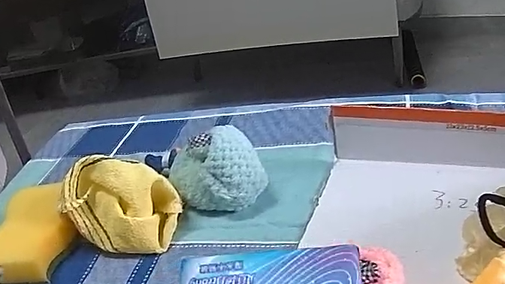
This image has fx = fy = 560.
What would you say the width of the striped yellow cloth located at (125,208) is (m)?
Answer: ~0.086 m.
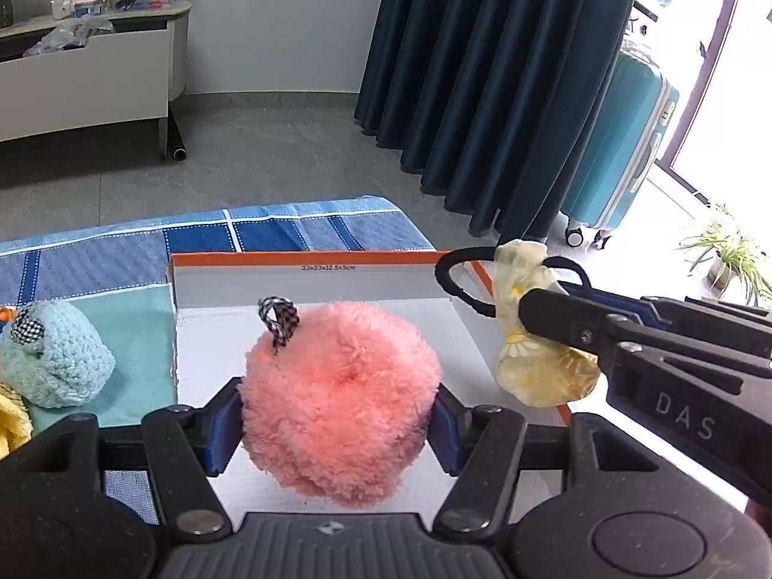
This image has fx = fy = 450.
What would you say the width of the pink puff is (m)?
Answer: ~0.050 m.
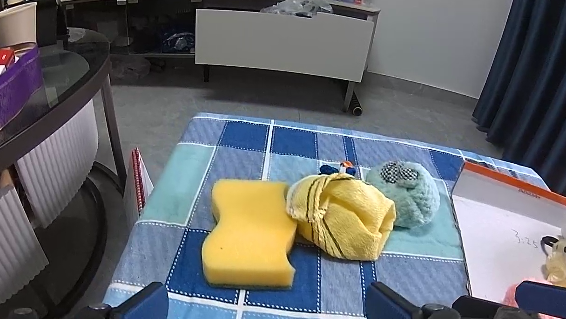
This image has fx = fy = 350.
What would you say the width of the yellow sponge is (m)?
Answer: ~0.064 m.
